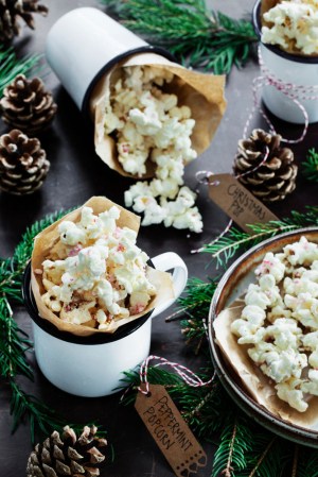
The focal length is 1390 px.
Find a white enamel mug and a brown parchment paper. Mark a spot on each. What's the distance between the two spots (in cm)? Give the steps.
White enamel mug: pixel (98, 350), depth ≈ 85.7 cm
Brown parchment paper: pixel (56, 251), depth ≈ 87.0 cm
Difference in the image plane ≈ 6.6 cm
Depth difference = 87.0 − 85.7 = 1.3 cm
Total distance = √(difference in the image plane² + depth difference²) = √(6.6² + 1.3²) = 6.7 cm
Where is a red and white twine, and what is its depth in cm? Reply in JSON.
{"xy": [176, 368], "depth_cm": 92.5}
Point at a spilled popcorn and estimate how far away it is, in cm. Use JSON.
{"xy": [156, 145], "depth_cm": 102.0}
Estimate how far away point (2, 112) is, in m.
1.06
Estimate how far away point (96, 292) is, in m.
0.85
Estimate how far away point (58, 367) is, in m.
0.89
